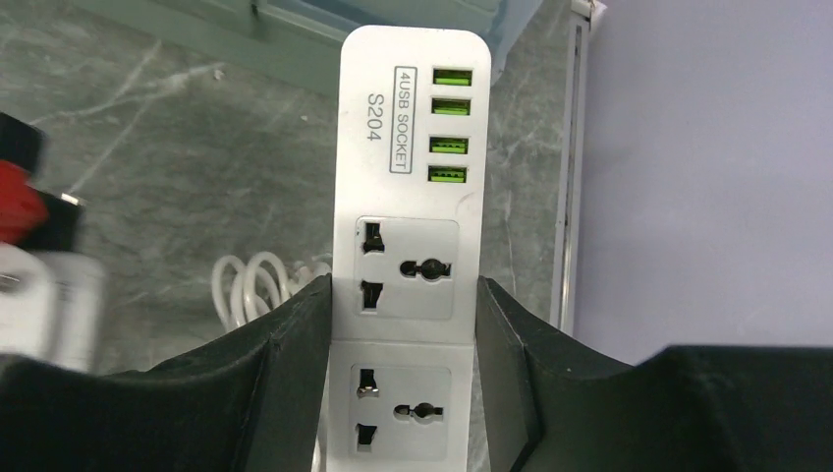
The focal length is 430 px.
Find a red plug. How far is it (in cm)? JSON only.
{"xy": [25, 213], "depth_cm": 11.0}
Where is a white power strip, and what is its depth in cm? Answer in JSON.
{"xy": [415, 69], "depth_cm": 13.3}
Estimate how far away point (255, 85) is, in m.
0.363
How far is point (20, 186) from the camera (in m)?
0.110
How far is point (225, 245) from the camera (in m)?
0.330
